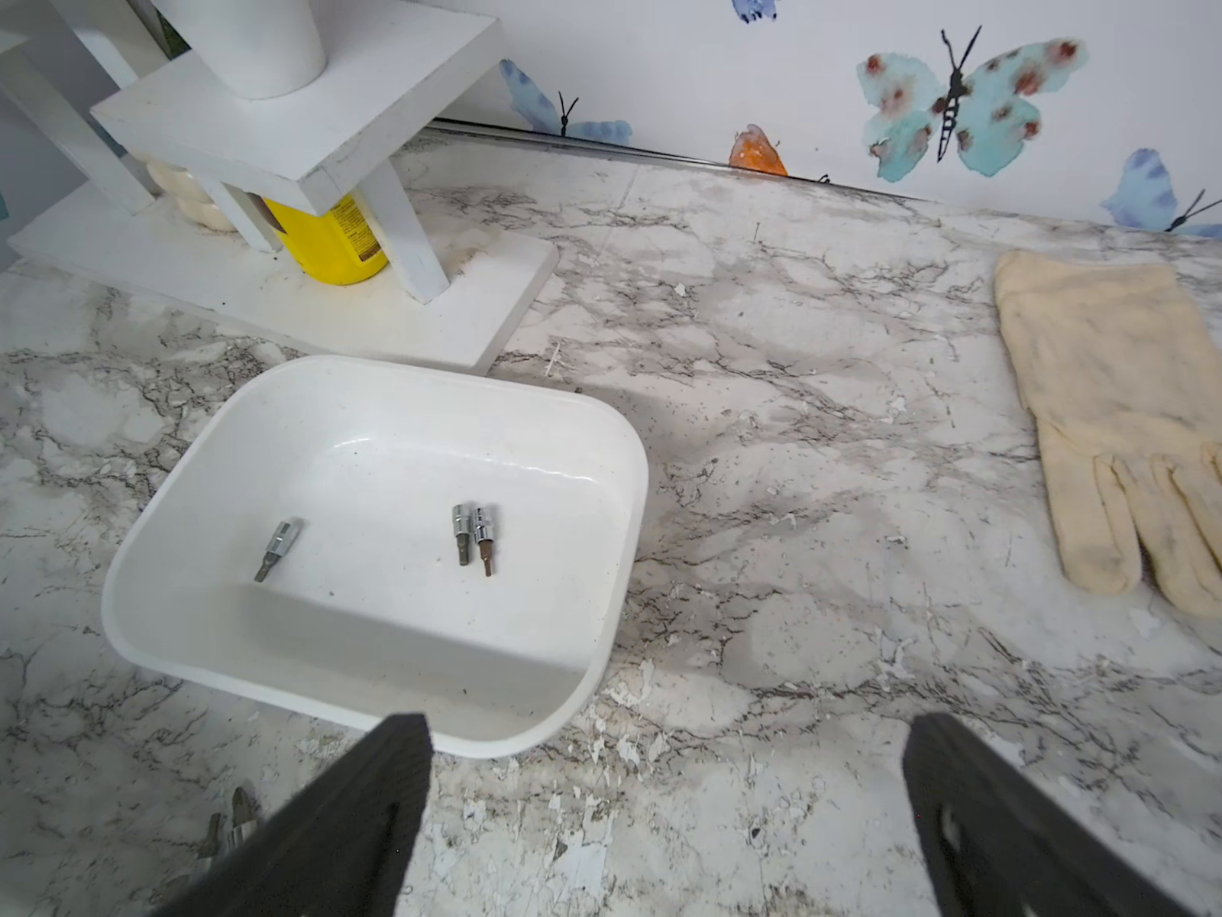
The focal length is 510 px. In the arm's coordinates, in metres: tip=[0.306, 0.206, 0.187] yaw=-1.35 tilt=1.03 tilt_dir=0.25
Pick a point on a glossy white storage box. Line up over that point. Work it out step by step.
Glossy white storage box: pixel (392, 445)
Spot straight below the gripper: (675, 785)
Error right in the image ≈ -0.182 m
Error up in the image ≈ 0.176 m
Image right, in the arm's axes = (cos(yaw), sin(yaw)) = (cos(-1.35), sin(-1.35)) = (0.219, -0.976)
Image up, in the arm's axes = (-sin(yaw), cos(yaw)) = (0.976, 0.219)
Move = error right × image right + error up × image up = -0.182 × (0.219, -0.976) + 0.176 × (0.976, 0.219) = (0.132, 0.216) m
Goal = tip + move = (0.306, 0.206) + (0.132, 0.216) = (0.438, 0.422) m
Length of the move = √(0.132² + 0.216²) = 0.253 m
Lined up to begin with (within 0.02 m)? 0.253 ≥ 0.02, so no
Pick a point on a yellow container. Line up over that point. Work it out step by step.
Yellow container: pixel (332, 236)
Spot straight below the gripper: (675, 785)
Error right in the image ≈ -0.231 m
Error up in the image ≈ 0.300 m
Image right, in the arm's axes = (cos(yaw), sin(yaw)) = (cos(-1.35), sin(-1.35)) = (0.219, -0.976)
Image up, in the arm's axes = (-sin(yaw), cos(yaw)) = (0.976, 0.219)
Move = error right × image right + error up × image up = -0.231 × (0.219, -0.976) + 0.300 × (0.976, 0.219) = (0.242, 0.291) m
Goal = tip + move = (0.306, 0.206) + (0.242, 0.291) = (0.548, 0.497) m
Length of the move = √(0.242² + 0.291²) = 0.378 m
Lined up to begin with (within 0.02 m)? 0.378 ≥ 0.02, so no
